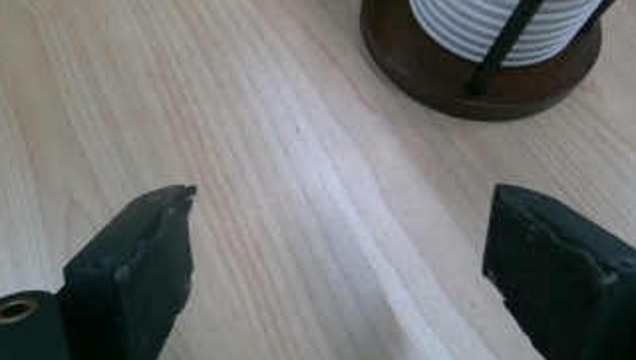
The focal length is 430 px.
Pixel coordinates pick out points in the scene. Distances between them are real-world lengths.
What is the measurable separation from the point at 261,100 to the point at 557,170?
128 millimetres

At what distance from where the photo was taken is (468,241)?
6.52 inches

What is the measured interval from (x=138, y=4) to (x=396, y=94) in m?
0.134

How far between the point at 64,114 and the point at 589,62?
228mm

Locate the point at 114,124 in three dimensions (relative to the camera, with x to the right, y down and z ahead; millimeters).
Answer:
(-88, -24, 182)

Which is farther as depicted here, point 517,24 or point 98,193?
point 98,193

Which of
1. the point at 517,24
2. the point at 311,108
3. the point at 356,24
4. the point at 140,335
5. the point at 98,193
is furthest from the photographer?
the point at 356,24

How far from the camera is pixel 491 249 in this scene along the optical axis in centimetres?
9.8

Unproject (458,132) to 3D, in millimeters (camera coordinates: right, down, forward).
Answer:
(59, -20, 186)

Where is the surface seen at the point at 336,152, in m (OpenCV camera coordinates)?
(0.008, -0.011, 0.180)

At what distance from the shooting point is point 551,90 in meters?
0.183

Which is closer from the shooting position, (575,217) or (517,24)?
(575,217)

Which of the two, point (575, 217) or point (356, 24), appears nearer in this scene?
point (575, 217)

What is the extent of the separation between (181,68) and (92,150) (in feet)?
0.176

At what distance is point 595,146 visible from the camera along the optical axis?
7.32 inches

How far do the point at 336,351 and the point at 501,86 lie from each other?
0.410 feet

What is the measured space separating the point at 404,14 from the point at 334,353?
0.147m

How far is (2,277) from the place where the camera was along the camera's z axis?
153 millimetres

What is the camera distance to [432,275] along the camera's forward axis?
0.160m

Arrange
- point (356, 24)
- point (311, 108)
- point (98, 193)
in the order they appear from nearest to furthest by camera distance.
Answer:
point (98, 193) < point (311, 108) < point (356, 24)

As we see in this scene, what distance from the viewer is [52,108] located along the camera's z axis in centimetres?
18.5

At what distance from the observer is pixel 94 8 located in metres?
0.210

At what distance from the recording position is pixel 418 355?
0.485 ft
